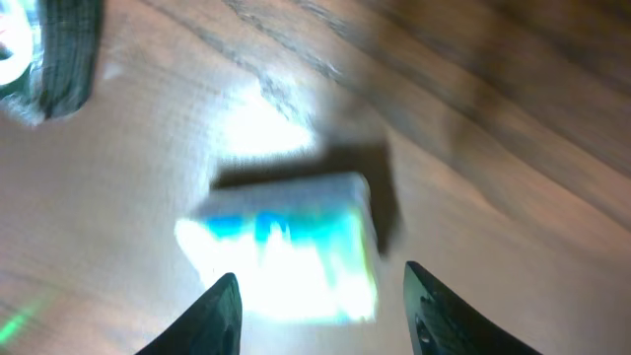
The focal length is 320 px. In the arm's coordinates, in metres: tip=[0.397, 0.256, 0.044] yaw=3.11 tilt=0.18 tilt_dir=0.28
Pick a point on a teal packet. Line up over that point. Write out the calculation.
Teal packet: pixel (283, 233)
Where the gripper would land: (323, 245)
Offset right in the picture ≈ -0.014 m
Offset up in the picture ≈ 0.004 m
Picture right, in the arm's axes = (cos(yaw), sin(yaw)) = (cos(3.11), sin(3.11)) = (-1.000, 0.032)
Picture up, in the arm's axes = (-sin(yaw), cos(yaw)) = (-0.032, -1.000)
Move = offset right * picture right + offset up * picture up = -0.014 * (-1.000, 0.032) + 0.004 * (-0.032, -1.000) = (0.014, -0.004) m
Target = tip + move = (0.397, 0.256) + (0.014, -0.004) = (0.411, 0.252) m
Distance to move = sqrt(0.014^2 + (-0.004)^2) = 0.015 m
Already lined up (within 0.02 m)? 0.015 < 0.02, so yes
